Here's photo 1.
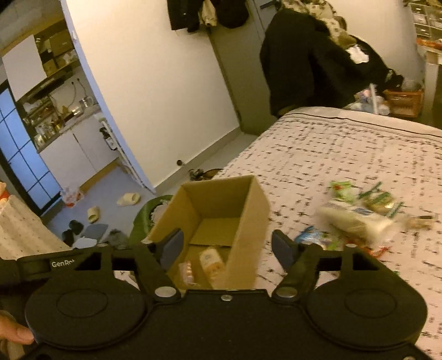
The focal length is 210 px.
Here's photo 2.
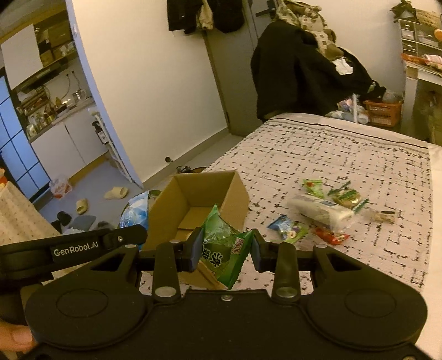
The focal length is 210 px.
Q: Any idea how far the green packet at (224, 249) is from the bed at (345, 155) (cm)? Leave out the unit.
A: 49.5
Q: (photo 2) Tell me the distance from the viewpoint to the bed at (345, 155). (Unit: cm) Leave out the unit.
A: 48.7
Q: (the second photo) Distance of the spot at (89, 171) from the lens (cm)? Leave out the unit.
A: 215.8
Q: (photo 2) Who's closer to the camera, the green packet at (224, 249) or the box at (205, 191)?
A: green packet
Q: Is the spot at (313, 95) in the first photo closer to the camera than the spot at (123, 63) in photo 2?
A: Yes.
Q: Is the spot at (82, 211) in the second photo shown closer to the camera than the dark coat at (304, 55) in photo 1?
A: No.
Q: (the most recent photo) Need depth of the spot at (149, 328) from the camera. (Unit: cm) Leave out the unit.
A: 4.0
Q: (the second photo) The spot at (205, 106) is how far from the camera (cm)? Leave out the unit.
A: 166.2
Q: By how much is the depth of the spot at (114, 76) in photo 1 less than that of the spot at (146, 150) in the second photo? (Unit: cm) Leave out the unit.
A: 38.3
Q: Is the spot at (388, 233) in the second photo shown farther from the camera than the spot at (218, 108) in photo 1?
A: No.
